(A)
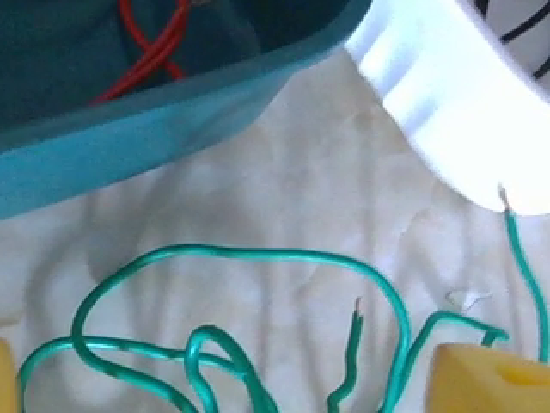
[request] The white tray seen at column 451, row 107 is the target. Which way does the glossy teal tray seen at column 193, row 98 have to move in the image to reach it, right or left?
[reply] right
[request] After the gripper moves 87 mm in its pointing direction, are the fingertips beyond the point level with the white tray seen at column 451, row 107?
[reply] no
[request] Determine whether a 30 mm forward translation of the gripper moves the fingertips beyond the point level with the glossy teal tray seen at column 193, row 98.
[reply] no
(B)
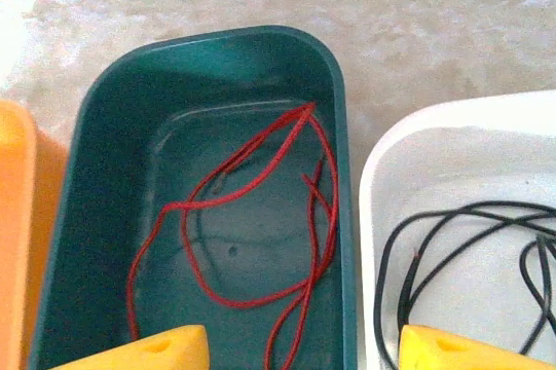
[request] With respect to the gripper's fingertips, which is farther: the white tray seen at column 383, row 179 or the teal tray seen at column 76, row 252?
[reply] the teal tray
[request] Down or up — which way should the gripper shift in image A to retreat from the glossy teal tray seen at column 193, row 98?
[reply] down
